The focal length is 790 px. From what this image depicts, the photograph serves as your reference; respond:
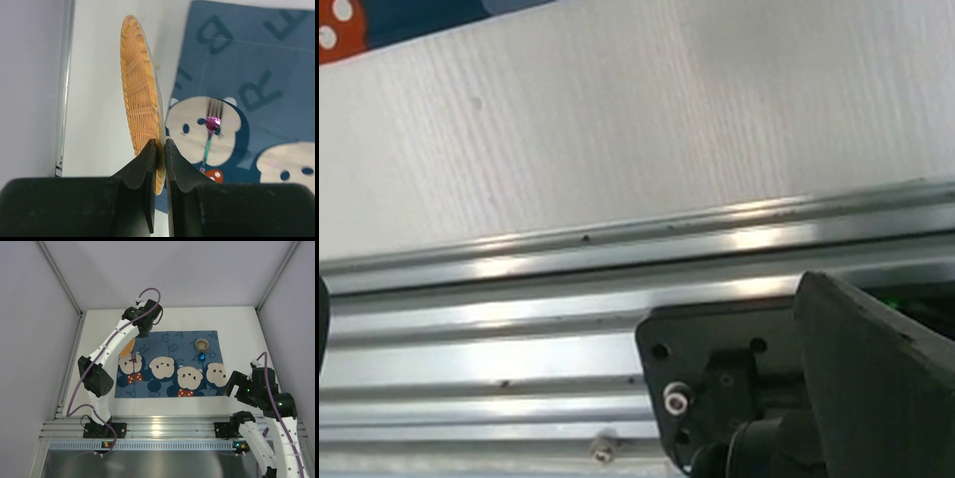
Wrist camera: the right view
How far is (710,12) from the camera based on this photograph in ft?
0.904

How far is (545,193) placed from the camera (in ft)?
1.060

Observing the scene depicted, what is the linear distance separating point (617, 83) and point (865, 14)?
3.58 inches

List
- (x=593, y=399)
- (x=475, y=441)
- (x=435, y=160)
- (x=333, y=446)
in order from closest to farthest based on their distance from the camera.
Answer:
(x=435, y=160) < (x=593, y=399) < (x=475, y=441) < (x=333, y=446)

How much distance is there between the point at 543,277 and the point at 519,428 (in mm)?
79

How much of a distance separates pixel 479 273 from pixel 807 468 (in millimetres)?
197

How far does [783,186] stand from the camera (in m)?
0.295

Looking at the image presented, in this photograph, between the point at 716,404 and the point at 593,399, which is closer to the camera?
the point at 716,404

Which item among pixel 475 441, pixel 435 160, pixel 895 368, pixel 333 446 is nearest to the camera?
pixel 895 368

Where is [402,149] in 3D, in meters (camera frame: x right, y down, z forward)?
(-0.102, -0.038, 0.334)

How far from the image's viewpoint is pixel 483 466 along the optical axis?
38.5 cm

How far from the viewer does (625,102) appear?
11.71 inches

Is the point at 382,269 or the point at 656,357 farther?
the point at 382,269

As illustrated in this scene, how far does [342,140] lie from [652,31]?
0.497 ft

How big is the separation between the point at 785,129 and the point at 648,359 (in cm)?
11.2

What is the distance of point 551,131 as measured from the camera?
31.1 centimetres

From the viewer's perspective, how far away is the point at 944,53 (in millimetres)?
261

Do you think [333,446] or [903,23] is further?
[333,446]

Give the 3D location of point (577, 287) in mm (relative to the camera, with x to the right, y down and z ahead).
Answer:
(-26, 20, 337)

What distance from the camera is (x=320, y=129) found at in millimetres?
341

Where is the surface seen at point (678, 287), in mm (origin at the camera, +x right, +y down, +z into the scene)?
(16, 19, 319)

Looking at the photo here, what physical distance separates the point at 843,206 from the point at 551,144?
114 millimetres

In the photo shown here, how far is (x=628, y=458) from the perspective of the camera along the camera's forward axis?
35.8cm
